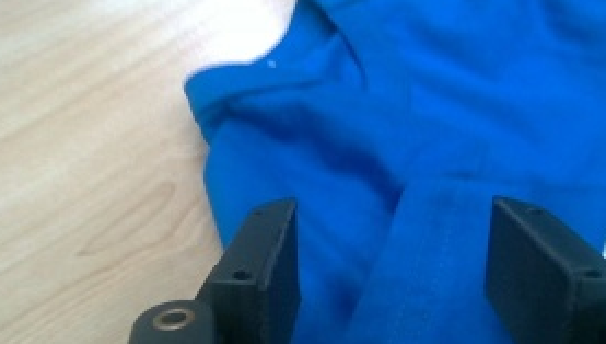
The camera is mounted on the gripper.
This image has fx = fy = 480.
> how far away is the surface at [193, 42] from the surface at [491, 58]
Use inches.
4.9
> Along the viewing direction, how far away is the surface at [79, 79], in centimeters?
19.9
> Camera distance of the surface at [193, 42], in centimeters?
21.1
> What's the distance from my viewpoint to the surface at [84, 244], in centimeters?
15.3
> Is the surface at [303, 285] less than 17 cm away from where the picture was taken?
yes
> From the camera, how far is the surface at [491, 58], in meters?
0.191
